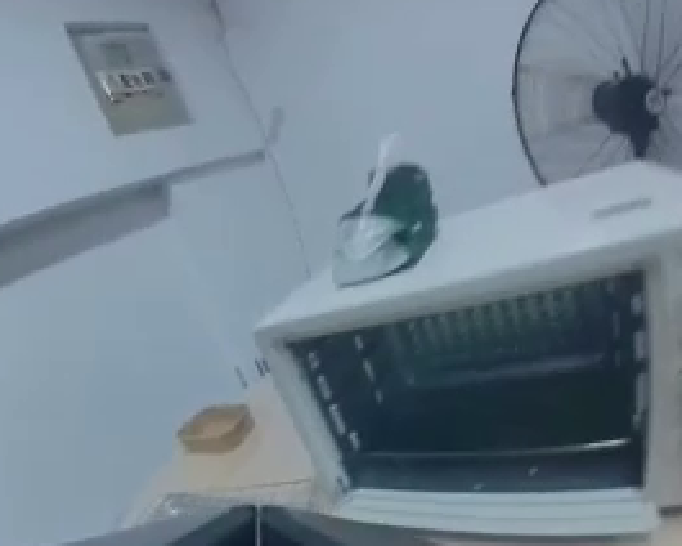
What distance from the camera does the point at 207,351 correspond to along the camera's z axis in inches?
62.77

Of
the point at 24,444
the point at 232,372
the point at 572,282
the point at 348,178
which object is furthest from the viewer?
the point at 348,178

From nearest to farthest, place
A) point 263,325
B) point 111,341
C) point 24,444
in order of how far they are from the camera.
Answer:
point 263,325 < point 24,444 < point 111,341

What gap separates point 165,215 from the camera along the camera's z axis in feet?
5.226

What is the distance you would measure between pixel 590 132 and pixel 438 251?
3.299 ft

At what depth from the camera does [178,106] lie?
1.624 meters

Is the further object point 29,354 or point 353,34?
point 353,34

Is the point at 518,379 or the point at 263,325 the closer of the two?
the point at 263,325

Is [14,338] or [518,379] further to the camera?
[14,338]

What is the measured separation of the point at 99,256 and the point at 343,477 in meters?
1.306

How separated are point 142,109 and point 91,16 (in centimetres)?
50.0

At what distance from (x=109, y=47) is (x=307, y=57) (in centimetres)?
91.2

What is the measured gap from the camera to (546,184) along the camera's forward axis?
107.1 centimetres

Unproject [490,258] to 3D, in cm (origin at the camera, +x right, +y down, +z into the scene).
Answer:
(11.7, -1.2, 30.5)

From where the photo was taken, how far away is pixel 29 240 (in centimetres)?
109.4

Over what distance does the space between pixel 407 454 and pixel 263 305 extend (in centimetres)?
144.4

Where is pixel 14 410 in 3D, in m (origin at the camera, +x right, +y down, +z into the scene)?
(-1.029, 0.420, 0.911)

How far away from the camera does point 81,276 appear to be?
1.221 metres

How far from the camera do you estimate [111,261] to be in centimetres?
133.7

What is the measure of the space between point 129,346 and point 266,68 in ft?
5.033

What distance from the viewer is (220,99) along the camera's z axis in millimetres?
1827

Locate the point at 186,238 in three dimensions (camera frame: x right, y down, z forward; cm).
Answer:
(-65.7, -16.2, 158.9)

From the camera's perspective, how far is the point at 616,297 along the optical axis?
40.0cm
